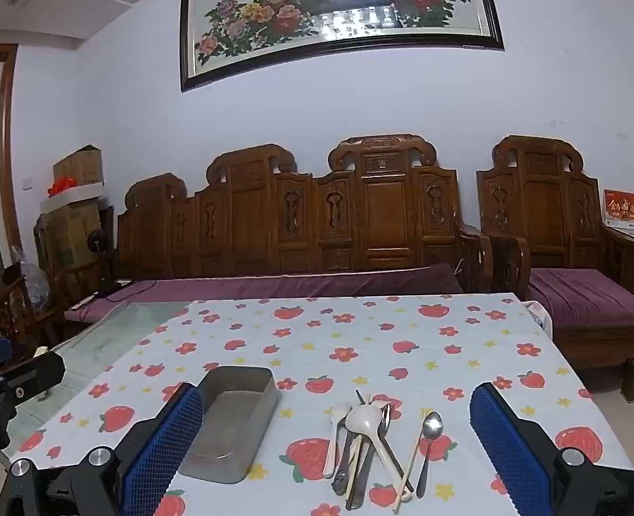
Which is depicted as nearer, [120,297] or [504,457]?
[504,457]

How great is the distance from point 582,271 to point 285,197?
152.7 centimetres

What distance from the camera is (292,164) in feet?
5.43

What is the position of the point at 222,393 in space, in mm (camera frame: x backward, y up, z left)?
(-542, -240, 175)

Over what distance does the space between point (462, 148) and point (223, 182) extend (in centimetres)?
127.4

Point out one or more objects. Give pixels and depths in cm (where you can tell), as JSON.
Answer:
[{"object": "metal spoon", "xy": [433, 424], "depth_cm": 39.0}, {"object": "empty grey metal box", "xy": [233, 425]}, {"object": "armchair", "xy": [568, 235], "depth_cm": 126.5}, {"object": "strawberry-print tablecloth", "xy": [366, 337], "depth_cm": 69.8}]

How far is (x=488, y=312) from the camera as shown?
732 millimetres

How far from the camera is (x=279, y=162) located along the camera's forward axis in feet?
5.47

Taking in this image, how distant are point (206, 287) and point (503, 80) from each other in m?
1.84

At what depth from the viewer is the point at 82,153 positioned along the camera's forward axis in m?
1.82

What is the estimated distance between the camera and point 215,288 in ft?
5.13

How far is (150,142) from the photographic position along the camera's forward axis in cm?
185.9

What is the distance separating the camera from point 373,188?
1.55 metres

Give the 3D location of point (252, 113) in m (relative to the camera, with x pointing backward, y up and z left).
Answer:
(-1.661, 0.796, 0.361)

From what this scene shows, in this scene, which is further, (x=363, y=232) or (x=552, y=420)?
(x=363, y=232)

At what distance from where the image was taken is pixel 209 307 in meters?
0.99

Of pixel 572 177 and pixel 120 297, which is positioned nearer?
pixel 572 177

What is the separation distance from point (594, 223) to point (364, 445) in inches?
64.34
